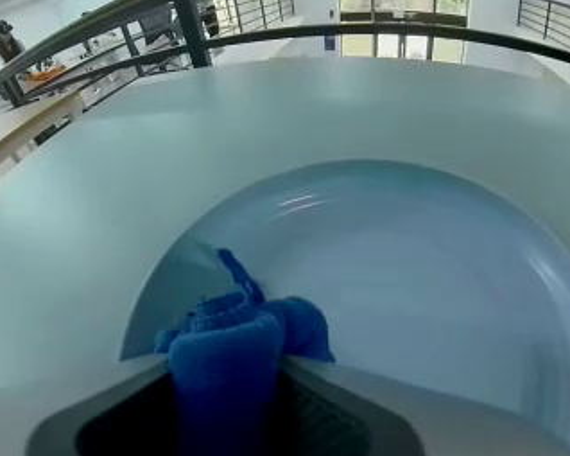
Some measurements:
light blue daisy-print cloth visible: No.
